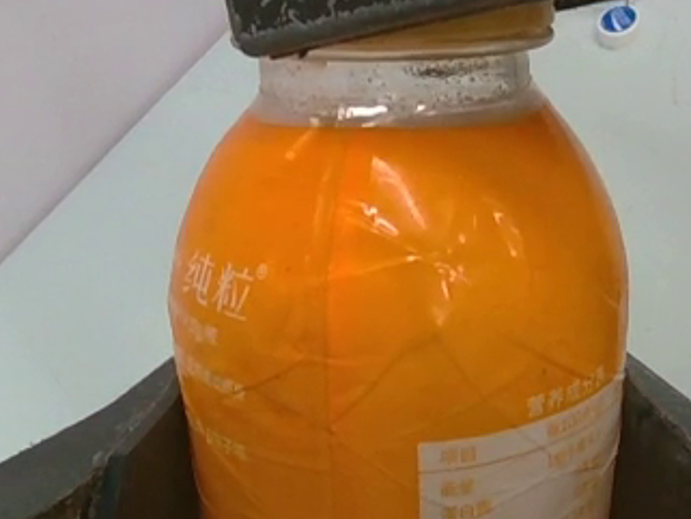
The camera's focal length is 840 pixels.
From where the picture was taken, point 422,149 is about 3.7 inches away.
Between point 16,276 and point 263,395, the one lying at greater depth is point 16,276.
The estimated depth of point 74,143 from the camera is 28.9 inches.
The camera's distance to point 351,337 comes out to 3.6 inches.
Point 605,134 sits 21.2 inches from the camera.
The distance from the camera to point 476,421 is 3.7 inches.
Point 422,149 lies at a distance from point 476,421 of about 1.2 inches.
